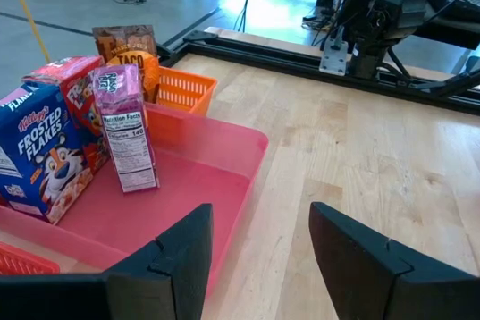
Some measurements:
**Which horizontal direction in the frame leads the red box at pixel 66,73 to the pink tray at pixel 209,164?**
right

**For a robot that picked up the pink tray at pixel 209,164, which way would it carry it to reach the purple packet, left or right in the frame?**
left

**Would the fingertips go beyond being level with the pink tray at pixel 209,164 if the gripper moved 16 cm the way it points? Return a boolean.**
False

